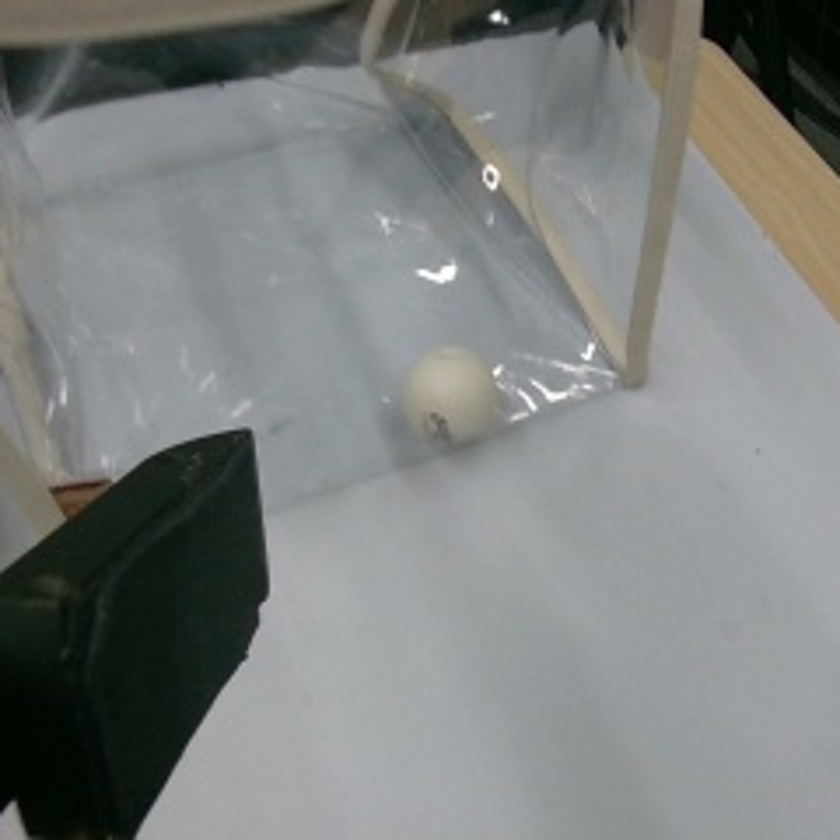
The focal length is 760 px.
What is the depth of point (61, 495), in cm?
23.8
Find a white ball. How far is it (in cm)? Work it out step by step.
Position in the image: (453, 414)
Endpoints: (451, 348), (451, 442)
Apparent span = 442 − 348 = 94 px
True span ≈ 4.1 cm
Distance = focal length × true span ÷ apparent span = 760 × 4.1 ÷ 94 = 33.1 cm
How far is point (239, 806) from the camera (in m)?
0.25
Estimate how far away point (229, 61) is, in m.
0.41
